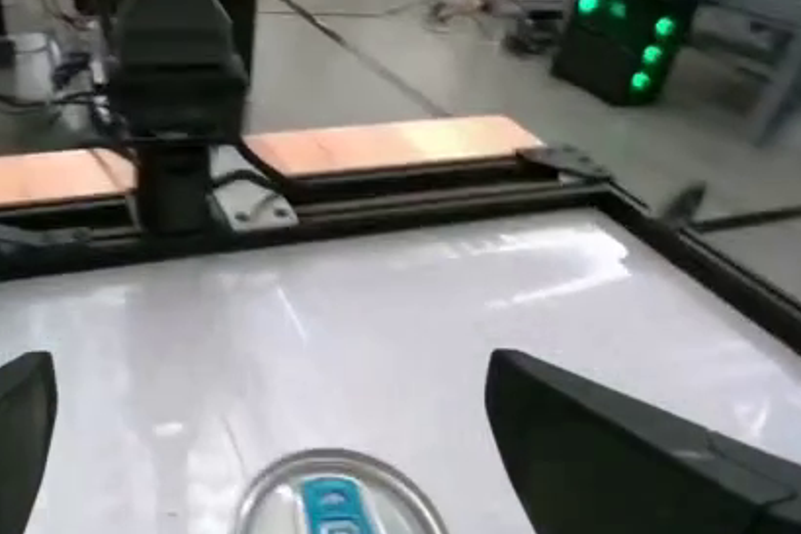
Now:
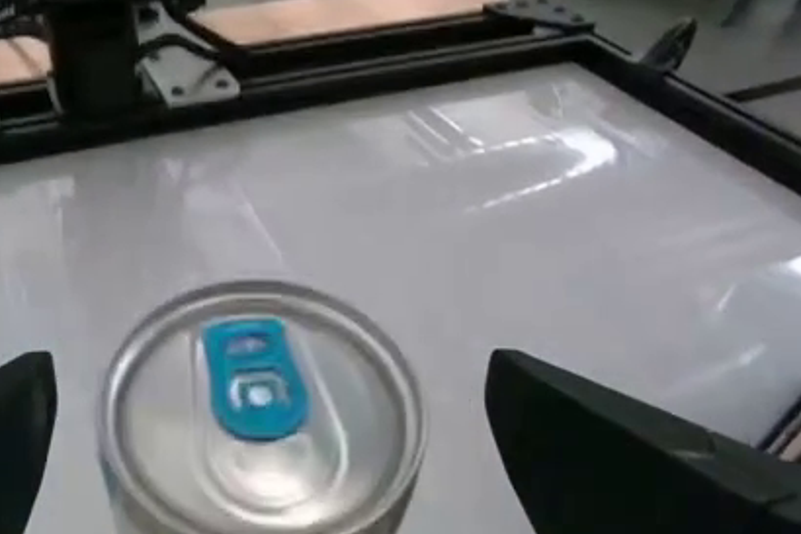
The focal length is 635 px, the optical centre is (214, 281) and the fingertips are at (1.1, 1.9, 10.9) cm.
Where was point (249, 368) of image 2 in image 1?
[334, 517]
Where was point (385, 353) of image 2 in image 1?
[428, 513]
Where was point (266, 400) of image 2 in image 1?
out of view
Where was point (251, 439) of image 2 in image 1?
out of view
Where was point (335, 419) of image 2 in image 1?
out of view
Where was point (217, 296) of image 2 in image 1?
[307, 458]
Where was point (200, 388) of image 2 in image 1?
[300, 529]
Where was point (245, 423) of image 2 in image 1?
out of view
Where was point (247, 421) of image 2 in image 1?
out of view
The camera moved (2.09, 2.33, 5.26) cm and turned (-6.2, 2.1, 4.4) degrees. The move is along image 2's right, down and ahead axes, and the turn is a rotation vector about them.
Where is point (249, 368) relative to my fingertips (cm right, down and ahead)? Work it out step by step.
In image 1: (334, 517)
Lens distortion: small
With the camera's turn undone = (334, 517) rotated by (6.2, -2.1, -4.4) degrees = (321, 432)
Disparity in x = 321 - 249 = 72 px
Pixels from centre = 321 - 214 = 107 px
Depth = (focal length × move right - pixels from centre × move ahead) / disparity = (635 × 2.09 - 107 × 5.26) / 72 = (1327.15 - 562.82) / 72 = 764.33 / 72 = 10.6 cm
Right of the camera = (x - centre x) × depth / focal length = (249 - 214) × 10.6 / 635 = 0.6 cm
Down from the camera = (y - centre y) × depth / focal length = (368 - 281) × 10.6 / 635 = 1.5 cm
Offset = (right, down, depth) - fingertips = (0.6, 1.5, 10.6) - (1.1, 1.9, 10.9) = (-0.5, -0.4, -0.3) cm
Between the fingers? yes
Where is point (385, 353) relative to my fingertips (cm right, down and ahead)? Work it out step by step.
In image 1: (428, 513)
Lens distortion: small
With the camera's turn undone = (428, 513) rotated by (6.2, -2.1, -4.4) degrees = (410, 420)
Disparity in y = 420 - 353 = 67 px
Pixels from centre = 420 - 281 = 139 px
Depth = (focal length × move down - pixels from centre × move ahead) / disparity = (635 × 2.33 - 139 × 5.26) / 67 = (1479.55 - 731.14) / 67 = 748.41 / 67 = 11.2 cm
Right of the camera = (x - centre x) × depth / focal length = (385 - 214) × 11.2 / 635 = 3.0 cm
Down from the camera = (y - centre y) × depth / focal length = (353 - 281) × 11.2 / 635 = 1.3 cm
Offset = (right, down, depth) - fingertips = (3.0, 1.3, 11.2) - (1.1, 1.9, 10.9) = (1.9, -0.6, 0.3) cm
Between the fingers? yes
